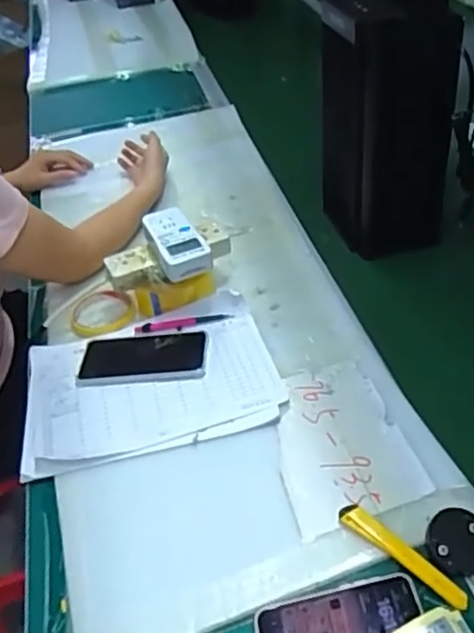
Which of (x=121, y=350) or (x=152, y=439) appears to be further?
(x=121, y=350)

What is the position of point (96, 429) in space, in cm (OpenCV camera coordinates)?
(-16.2, 13.1, 79.3)

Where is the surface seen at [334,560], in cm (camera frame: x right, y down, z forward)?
(9.5, 23.3, 63.6)

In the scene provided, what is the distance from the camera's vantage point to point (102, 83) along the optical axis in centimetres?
169.3

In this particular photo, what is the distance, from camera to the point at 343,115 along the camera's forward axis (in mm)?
1080

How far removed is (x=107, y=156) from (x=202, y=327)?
57.3cm

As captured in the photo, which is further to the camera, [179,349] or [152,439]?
[179,349]

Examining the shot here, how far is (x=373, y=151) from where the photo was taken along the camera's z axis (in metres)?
1.057

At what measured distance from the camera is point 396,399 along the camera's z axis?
0.764 m

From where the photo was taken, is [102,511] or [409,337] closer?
[102,511]

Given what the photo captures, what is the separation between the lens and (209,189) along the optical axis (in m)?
1.213

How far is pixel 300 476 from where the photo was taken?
706 mm

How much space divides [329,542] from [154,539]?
17.8cm

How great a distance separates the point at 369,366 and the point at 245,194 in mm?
491

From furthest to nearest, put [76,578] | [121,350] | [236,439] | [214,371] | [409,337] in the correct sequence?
[409,337] → [121,350] → [214,371] → [236,439] → [76,578]

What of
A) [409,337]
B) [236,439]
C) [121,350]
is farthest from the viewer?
[409,337]

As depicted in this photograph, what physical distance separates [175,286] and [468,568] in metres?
0.499

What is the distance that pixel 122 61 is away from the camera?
1810 millimetres

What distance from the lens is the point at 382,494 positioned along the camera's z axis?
26.58 inches

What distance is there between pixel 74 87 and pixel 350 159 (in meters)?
0.922

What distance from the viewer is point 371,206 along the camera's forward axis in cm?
113.2

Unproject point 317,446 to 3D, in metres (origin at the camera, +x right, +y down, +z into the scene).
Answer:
(0.091, 0.144, 0.730)

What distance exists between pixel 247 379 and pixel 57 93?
1172 mm
